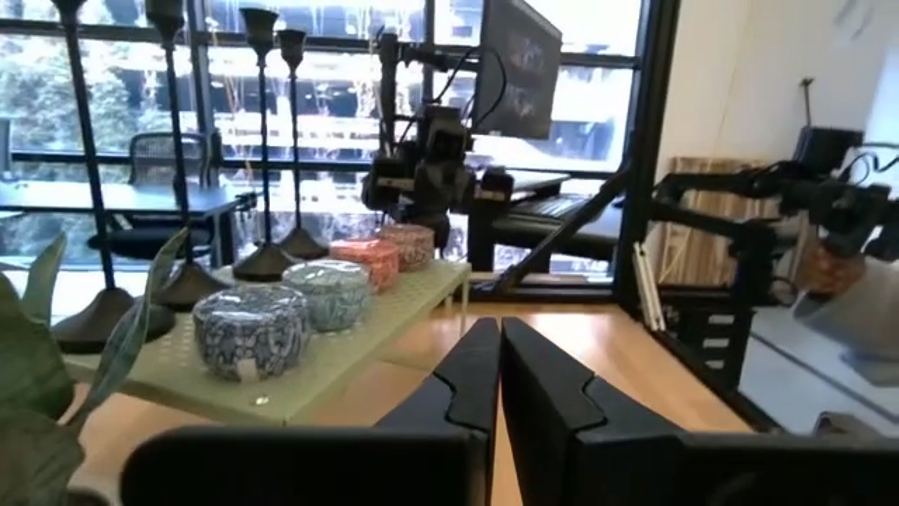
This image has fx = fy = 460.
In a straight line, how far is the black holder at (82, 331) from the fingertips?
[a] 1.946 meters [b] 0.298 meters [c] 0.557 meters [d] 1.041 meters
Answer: b
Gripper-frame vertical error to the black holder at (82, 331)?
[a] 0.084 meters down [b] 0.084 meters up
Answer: a
